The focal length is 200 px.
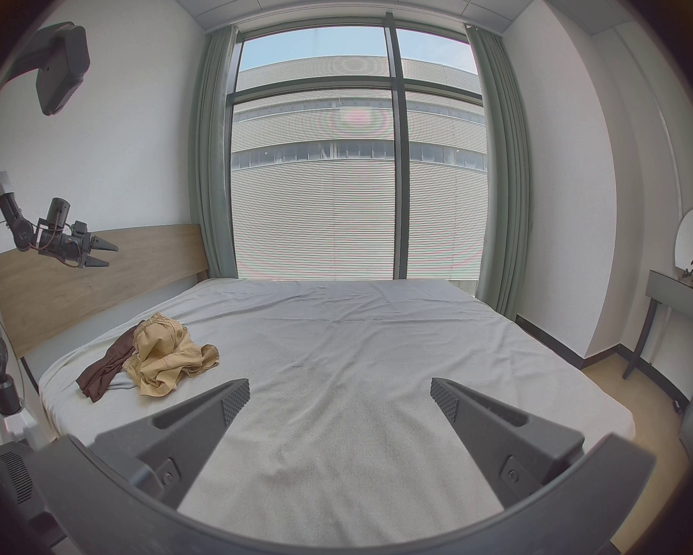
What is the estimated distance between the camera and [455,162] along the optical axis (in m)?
1.320

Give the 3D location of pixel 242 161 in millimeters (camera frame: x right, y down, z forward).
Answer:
(-871, -990, 1402)

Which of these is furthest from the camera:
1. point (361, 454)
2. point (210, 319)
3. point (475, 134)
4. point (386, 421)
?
point (475, 134)

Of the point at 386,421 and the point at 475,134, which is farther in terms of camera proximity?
the point at 475,134

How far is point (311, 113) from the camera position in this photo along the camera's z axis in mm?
1324

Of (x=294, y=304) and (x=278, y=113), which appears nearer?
(x=294, y=304)

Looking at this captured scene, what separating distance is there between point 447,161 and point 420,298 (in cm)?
112.8

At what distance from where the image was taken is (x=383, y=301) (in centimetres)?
102.5

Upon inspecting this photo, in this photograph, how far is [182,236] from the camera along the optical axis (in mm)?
1175

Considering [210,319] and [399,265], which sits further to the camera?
[399,265]

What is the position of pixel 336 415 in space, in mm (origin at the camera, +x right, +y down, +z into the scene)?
(-21, 298, 369)

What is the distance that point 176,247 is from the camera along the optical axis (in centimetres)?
112.0

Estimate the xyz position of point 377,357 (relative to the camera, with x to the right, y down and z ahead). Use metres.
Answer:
(0.096, 0.244, 0.575)

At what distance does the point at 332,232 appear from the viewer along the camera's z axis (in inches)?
60.91

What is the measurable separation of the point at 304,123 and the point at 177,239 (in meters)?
1.337

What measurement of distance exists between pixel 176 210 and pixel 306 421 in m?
1.691

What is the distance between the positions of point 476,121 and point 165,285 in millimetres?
2712

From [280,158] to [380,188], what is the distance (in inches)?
33.35

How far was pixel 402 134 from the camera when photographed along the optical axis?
4.100 feet

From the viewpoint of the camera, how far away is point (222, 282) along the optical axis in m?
1.370

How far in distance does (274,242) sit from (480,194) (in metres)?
1.737

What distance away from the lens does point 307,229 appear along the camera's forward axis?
1536 mm

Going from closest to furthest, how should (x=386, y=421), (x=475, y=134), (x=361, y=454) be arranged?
(x=361, y=454) → (x=386, y=421) → (x=475, y=134)
